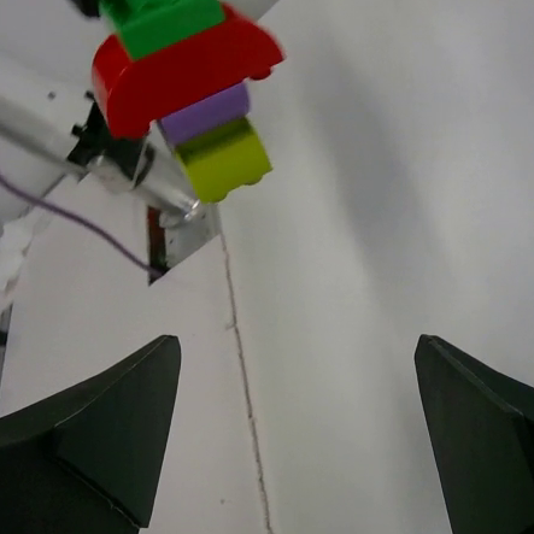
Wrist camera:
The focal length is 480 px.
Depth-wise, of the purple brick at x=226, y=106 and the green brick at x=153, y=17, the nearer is the green brick.
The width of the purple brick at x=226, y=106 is 1.1cm.
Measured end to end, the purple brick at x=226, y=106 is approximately 3.2cm.
